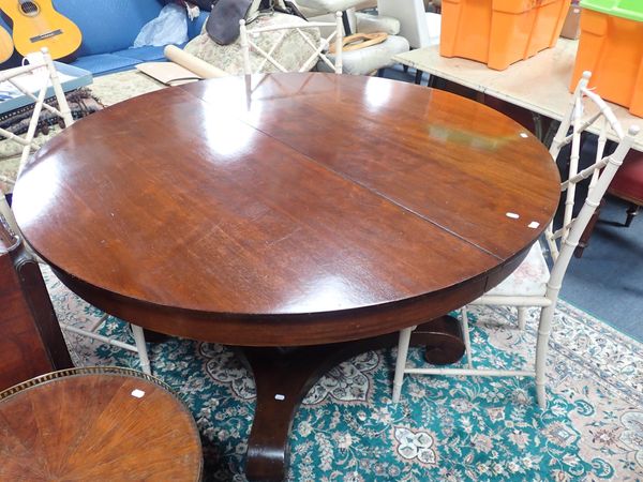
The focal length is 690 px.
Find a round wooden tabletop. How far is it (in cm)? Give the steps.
Pixel: (288, 206)
Opposite edges: (18, 214), (558, 193)
Size in pixels = sqrt((558 - 18)^2 + (214 - 193)^2) = 540 px
Actual size ≈ 122.8 cm
Depth = focal length * actual size / size in pixels = 690 * 122.8 / 540 = 156.9 cm
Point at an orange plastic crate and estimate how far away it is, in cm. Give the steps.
Pixel: (612, 58)
Opposite edges: (595, 11), (634, 115)
Size in pixels = sqrt((634 - 595)^2 + (115 - 11)^2) = 111 px
Actual size ≈ 34.9 cm
Depth = focal length * actual size / size in pixels = 690 * 34.9 / 111 = 216.9 cm
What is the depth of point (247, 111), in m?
1.936
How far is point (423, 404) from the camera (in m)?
1.971
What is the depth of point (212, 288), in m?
1.375
